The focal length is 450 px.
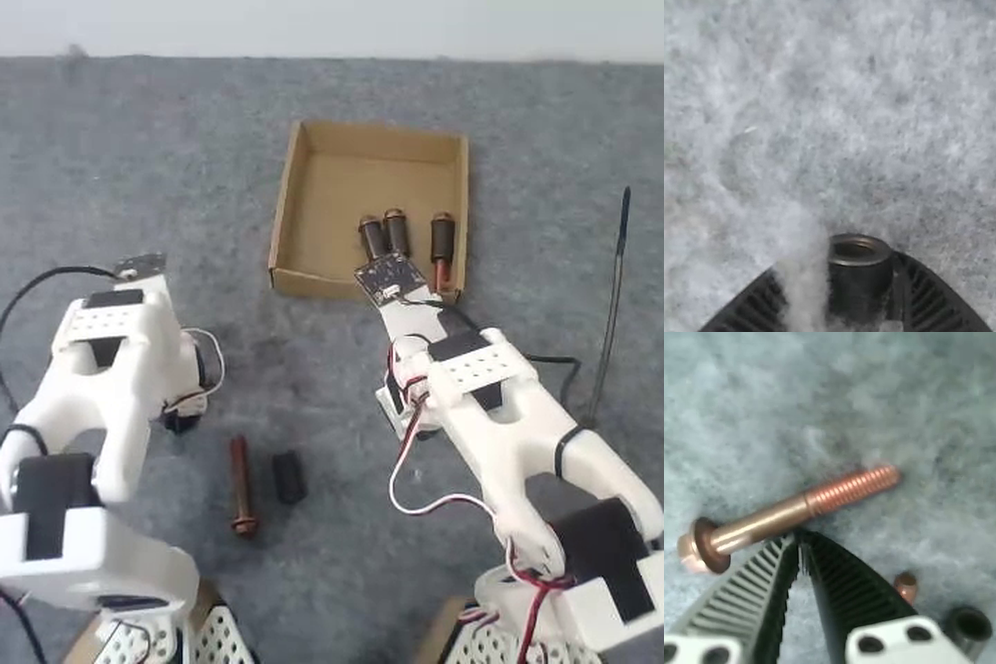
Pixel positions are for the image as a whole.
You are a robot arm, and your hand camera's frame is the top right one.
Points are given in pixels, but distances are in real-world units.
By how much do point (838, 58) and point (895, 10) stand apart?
0.02m

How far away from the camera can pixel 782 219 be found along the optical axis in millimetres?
121

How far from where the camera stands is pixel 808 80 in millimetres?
113

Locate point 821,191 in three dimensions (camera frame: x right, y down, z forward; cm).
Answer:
(-0.2, 0.7, 11.9)

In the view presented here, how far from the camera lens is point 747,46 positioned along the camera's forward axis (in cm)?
11.3

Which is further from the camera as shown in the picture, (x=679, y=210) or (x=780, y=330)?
(x=679, y=210)

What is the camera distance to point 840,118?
0.11m

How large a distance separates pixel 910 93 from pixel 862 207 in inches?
1.25

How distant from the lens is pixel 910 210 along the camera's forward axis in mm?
118

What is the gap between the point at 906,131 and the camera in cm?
11.3

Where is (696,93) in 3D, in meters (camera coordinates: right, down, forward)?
(-0.032, -0.017, 0.116)

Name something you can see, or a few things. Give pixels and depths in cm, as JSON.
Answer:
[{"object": "black held sleeve", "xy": [855, 301], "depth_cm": 10.7}]

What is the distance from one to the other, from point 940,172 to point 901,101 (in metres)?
0.02

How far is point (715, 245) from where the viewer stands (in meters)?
0.12

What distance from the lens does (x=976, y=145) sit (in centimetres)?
11.2

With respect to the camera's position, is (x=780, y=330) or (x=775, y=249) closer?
(x=780, y=330)
